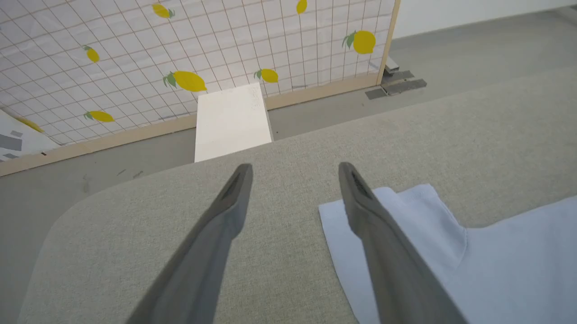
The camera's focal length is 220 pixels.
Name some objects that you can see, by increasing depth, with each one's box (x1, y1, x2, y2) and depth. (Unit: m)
- lemon print partition screen: [0, 0, 398, 145]; 0.600 m
- white box: [195, 83, 273, 162]; 0.682 m

